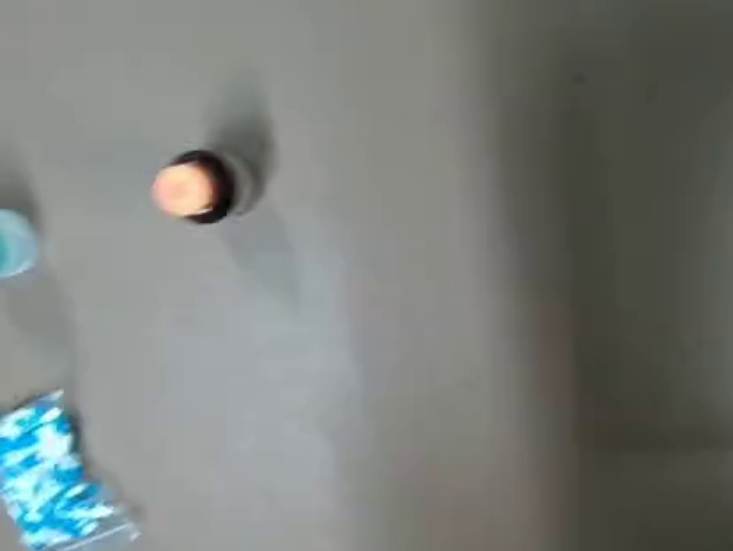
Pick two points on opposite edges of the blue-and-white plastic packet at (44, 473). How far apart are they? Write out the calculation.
Physical span ≈ 13.1 cm
Endpoints: (10, 411), (88, 550)
Apparent span = √((88 - 10)² + (550 - 411)²) = 159 px
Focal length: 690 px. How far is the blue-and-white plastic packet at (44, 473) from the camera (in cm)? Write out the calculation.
Depth = focal length × physical span / apparent span = 690 × 13.1 / 159 = 56.8 cm
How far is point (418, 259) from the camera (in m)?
0.50
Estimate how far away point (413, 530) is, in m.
0.56
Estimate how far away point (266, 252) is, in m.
0.50
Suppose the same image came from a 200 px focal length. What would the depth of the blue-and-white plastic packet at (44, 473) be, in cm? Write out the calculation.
Depth = focal length × physical span / apparent span = 200 × 13.1 / 159 = 16.5 cm
